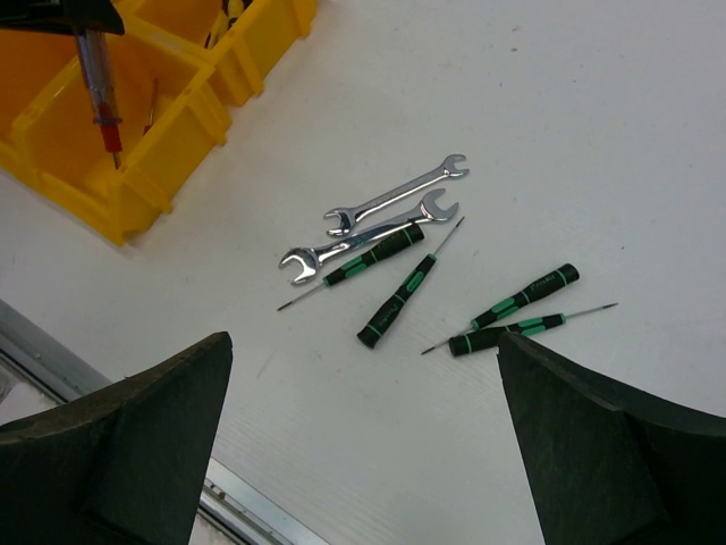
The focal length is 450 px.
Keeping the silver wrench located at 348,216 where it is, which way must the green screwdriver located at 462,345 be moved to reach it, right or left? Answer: left
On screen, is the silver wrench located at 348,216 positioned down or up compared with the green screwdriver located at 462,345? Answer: up
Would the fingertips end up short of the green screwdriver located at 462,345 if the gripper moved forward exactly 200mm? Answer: No.
